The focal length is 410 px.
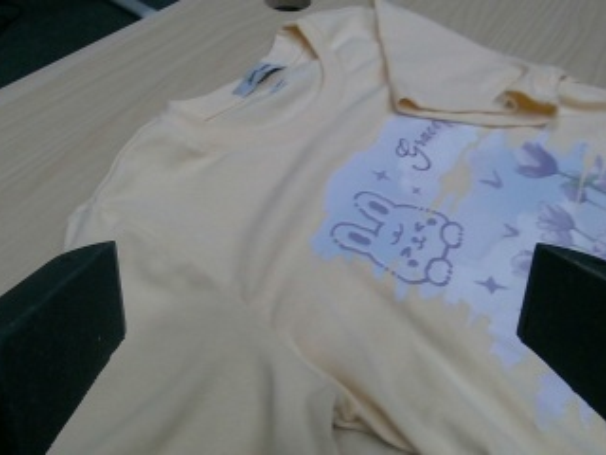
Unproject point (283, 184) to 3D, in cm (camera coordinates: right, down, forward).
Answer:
(-1.4, -2.9, 27.6)

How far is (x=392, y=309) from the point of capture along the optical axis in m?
0.23

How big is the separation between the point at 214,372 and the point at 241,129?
175 mm

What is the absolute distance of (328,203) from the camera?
269mm

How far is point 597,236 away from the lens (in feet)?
0.87

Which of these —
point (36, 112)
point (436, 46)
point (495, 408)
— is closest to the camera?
point (495, 408)

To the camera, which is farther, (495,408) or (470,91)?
(470,91)

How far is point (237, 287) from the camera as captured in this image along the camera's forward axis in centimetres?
23.1

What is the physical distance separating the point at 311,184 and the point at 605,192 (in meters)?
0.20

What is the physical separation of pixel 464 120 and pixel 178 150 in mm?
218

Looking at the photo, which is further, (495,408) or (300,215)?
(300,215)

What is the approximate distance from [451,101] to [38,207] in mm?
314

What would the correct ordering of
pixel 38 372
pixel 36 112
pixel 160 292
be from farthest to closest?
pixel 36 112 → pixel 160 292 → pixel 38 372

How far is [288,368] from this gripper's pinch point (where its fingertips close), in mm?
106

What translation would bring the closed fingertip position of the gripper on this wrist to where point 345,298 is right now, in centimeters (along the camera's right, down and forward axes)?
(1.9, 3.2, 11.6)

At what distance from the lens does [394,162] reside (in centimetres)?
29.4

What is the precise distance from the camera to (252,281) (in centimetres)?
23.4

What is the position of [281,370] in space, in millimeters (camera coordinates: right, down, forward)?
(-11, 69, 198)

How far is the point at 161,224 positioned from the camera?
253mm

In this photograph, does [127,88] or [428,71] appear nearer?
[127,88]

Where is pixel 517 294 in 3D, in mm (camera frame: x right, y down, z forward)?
(121, 38, 236)

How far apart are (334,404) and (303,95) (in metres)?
0.23

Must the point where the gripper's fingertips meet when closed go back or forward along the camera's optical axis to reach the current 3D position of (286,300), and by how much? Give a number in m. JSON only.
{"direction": "forward", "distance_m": 0.114}

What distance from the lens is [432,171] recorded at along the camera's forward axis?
292 millimetres

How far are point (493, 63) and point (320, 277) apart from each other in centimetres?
26.2

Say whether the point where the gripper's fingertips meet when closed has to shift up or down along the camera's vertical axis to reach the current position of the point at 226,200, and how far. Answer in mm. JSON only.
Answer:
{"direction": "up", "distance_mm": 25}

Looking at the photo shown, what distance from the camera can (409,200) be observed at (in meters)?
0.28
